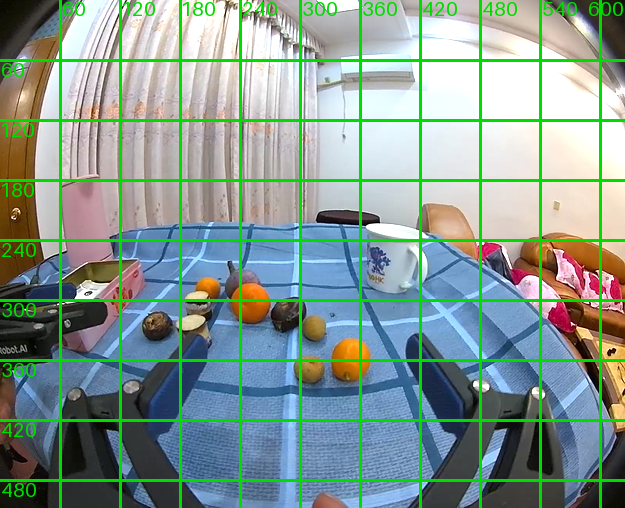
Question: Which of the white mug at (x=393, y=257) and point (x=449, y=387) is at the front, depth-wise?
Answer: Point (x=449, y=387).

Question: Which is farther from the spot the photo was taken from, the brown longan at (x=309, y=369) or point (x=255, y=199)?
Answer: Point (x=255, y=199).

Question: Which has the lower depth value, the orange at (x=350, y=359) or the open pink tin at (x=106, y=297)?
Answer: The orange.

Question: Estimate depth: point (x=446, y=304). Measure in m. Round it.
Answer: 0.30 meters.

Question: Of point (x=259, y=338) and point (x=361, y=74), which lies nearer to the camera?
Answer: Point (x=259, y=338).

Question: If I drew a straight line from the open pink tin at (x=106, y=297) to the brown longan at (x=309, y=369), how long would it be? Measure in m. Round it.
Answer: 0.28 meters.

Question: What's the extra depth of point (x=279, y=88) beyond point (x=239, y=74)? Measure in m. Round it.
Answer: 0.47 meters.

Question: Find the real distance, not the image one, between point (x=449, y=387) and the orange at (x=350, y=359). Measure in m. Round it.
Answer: 0.13 meters.

